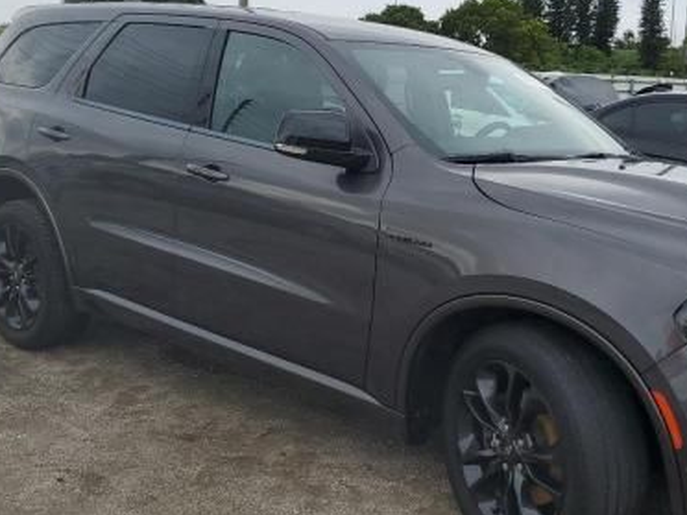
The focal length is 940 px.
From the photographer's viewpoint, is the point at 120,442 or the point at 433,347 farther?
the point at 120,442

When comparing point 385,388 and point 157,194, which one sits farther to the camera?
point 157,194

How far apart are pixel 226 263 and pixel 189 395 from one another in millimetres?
976

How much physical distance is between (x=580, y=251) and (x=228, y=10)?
7.11 ft

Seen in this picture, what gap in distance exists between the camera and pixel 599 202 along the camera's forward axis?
2863 millimetres

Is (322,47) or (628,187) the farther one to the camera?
(322,47)

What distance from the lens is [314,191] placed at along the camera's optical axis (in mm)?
3429

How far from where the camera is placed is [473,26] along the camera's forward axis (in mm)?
42369

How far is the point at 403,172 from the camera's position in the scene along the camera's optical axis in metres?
3.23

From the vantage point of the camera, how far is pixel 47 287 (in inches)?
187

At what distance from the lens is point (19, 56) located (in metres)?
5.17

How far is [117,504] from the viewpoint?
341cm

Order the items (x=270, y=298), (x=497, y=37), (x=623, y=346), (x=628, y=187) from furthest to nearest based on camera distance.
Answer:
(x=497, y=37)
(x=270, y=298)
(x=628, y=187)
(x=623, y=346)

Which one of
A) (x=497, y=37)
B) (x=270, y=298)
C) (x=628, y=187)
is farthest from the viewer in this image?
(x=497, y=37)

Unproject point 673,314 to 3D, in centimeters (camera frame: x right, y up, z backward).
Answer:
(90, -16, -252)

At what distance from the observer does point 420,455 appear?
3838 mm

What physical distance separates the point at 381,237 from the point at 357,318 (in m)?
0.31

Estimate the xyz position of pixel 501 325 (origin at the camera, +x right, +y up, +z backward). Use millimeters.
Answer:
(496, -215, -2929)

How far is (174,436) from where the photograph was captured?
4008mm

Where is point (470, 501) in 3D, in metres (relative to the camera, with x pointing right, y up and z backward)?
(0.42, -0.81, -3.09)

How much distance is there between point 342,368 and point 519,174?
94 cm

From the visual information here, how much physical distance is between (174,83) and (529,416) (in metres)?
2.23

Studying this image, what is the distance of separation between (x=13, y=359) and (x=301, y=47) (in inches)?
92.3
